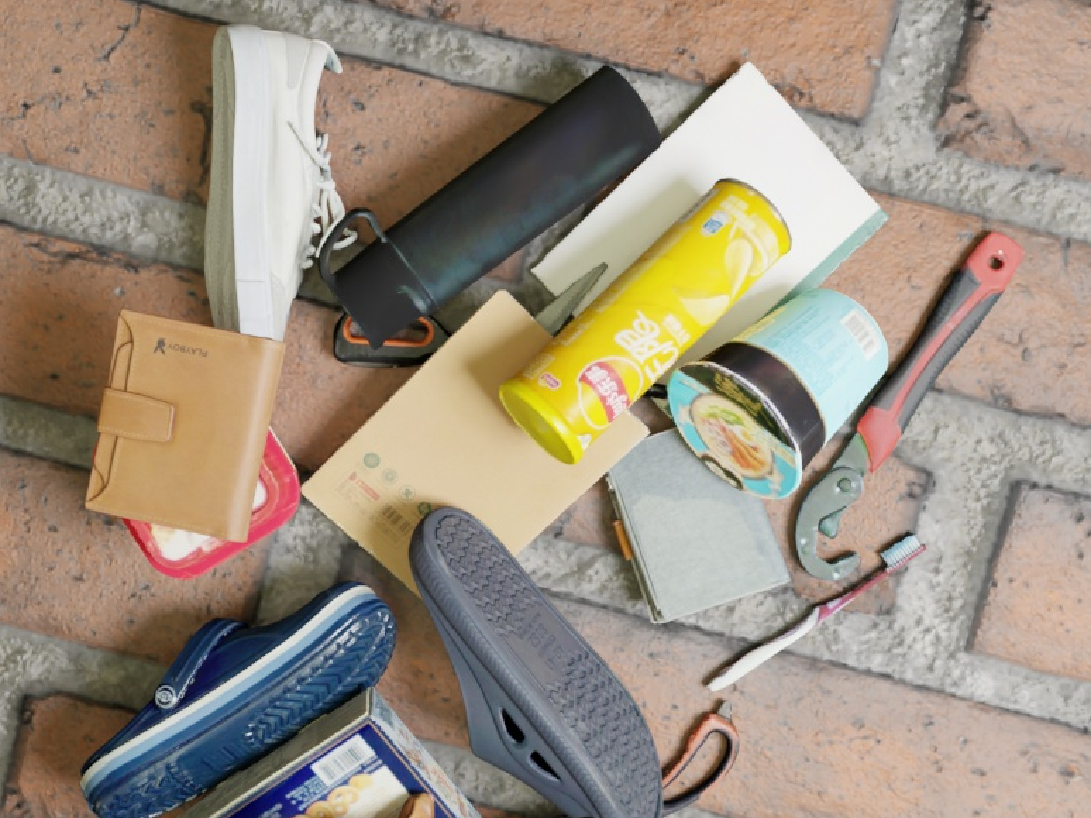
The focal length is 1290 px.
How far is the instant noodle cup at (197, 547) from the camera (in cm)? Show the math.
Edge pixels: (144, 557), (296, 469)
Real size across the view ≈ 12.1 cm
Size in the image = √((296 − 144)² + (557 − 469)²) = 176 px
Distance = focal length × real size ÷ size in the image = 1290 × 12.1 ÷ 176 = 88.7 cm
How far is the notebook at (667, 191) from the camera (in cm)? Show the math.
Edge pixels: (554, 294), (770, 85)
Real size across the view ≈ 21.4 cm
Size in the image = √((770 − 554)² + (294 − 85)²) = 301 px
Distance = focal length × real size ÷ size in the image = 1290 × 21.4 ÷ 301 = 91.7 cm
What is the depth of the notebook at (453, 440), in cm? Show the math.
Edge pixels: (348, 537), (549, 335)
Real size across the view ≈ 20.2 cm
Size in the image = √((549 − 348)² + (537 − 335)²) = 285 px
Distance = focal length × real size ÷ size in the image = 1290 × 20.2 ÷ 285 = 91.4 cm
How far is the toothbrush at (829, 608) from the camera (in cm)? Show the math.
Edge pixels: (712, 691), (920, 538)
Real size across the view ≈ 18.6 cm
Size in the image = √((920 − 712)² + (691 − 538)²) = 258 px
Distance = focal length × real size ÷ size in the image = 1290 × 18.6 ÷ 258 = 93.0 cm
